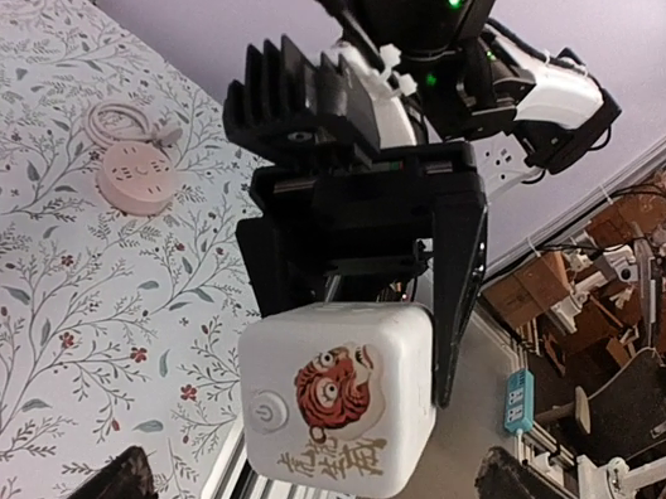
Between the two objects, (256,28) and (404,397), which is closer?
(404,397)

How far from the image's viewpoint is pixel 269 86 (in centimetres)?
9.9

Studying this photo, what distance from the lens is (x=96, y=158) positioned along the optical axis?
479 mm

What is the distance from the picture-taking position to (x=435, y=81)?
239 millimetres

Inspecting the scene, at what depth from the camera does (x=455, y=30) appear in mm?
185

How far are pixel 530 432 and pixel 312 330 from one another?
33.23 inches

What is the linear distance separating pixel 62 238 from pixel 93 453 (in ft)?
0.73

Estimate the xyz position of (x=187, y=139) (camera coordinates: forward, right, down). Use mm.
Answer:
(617, -221, -169)

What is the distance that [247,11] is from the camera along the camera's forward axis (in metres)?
0.68

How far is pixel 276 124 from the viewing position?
0.341 feet

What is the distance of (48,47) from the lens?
516mm

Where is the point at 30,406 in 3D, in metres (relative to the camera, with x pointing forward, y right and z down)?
(0.285, -0.255, 0.133)

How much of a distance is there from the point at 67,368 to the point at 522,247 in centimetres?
79.4

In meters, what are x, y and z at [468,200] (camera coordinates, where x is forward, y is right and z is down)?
(0.151, 0.049, -0.018)

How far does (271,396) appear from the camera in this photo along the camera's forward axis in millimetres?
126

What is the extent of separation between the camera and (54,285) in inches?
14.20

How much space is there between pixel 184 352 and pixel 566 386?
3577 millimetres

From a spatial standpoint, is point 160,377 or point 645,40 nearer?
point 160,377

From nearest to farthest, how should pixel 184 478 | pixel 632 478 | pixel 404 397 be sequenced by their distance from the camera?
pixel 404 397
pixel 184 478
pixel 632 478

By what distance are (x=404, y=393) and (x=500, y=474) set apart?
37 millimetres

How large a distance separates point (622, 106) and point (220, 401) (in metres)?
0.78

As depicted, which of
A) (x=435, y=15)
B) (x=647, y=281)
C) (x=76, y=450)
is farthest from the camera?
(x=647, y=281)

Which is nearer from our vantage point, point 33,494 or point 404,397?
point 404,397
